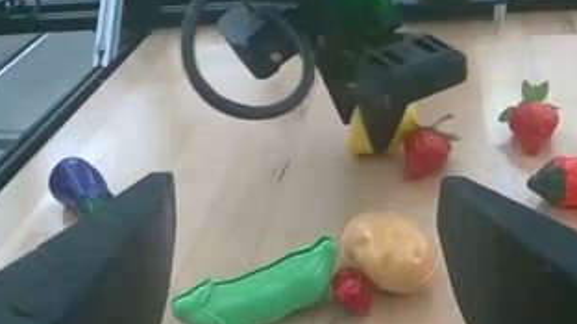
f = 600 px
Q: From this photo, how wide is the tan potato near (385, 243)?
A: 5.2 centimetres.
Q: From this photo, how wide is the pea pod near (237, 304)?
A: 2.9 centimetres.
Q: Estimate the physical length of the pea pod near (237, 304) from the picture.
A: 8.5 centimetres.
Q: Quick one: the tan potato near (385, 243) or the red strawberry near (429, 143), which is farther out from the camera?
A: The red strawberry.
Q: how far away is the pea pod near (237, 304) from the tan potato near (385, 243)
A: 8.6 centimetres.
